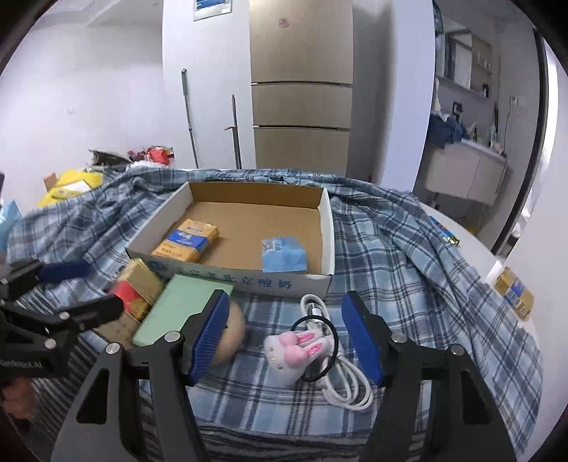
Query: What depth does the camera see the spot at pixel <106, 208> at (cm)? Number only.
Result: 33.2
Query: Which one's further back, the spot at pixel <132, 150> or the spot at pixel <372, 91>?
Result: spot at pixel <132, 150>
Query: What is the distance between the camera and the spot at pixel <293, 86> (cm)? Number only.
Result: 91.5
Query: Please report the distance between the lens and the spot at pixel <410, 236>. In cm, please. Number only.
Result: 26.1
